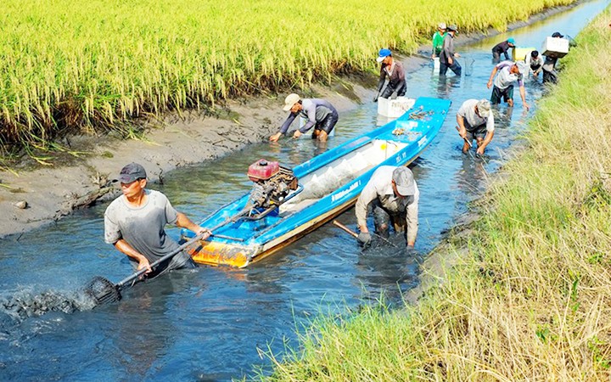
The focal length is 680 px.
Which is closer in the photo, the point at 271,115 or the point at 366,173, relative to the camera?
the point at 366,173

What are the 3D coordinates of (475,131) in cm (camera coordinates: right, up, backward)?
(304, 107, -1216)

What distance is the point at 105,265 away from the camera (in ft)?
24.7

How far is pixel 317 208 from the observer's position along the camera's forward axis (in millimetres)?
8352

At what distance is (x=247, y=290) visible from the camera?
6922mm

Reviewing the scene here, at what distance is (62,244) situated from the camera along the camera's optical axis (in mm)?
8039

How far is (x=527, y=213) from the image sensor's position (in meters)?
6.21

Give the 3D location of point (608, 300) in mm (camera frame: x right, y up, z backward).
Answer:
(1981, -714, -4457)

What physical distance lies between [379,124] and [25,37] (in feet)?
23.8

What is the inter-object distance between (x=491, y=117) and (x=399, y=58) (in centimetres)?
1044

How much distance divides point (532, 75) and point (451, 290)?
16509 millimetres

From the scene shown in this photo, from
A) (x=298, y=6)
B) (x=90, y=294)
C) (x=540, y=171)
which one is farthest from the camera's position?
(x=298, y=6)

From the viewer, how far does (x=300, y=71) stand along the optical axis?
14828 mm

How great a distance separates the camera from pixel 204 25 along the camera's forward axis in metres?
14.6

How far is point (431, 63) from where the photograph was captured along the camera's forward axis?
2322cm

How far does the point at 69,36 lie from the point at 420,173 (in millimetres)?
6436

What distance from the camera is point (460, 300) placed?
475 centimetres

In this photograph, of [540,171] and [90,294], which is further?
[540,171]

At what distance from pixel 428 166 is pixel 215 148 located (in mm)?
3736

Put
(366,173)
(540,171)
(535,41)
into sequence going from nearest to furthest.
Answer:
(540,171) → (366,173) → (535,41)

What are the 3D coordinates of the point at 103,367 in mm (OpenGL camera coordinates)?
(-1622, -1418, -5453)

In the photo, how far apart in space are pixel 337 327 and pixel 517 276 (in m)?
1.41
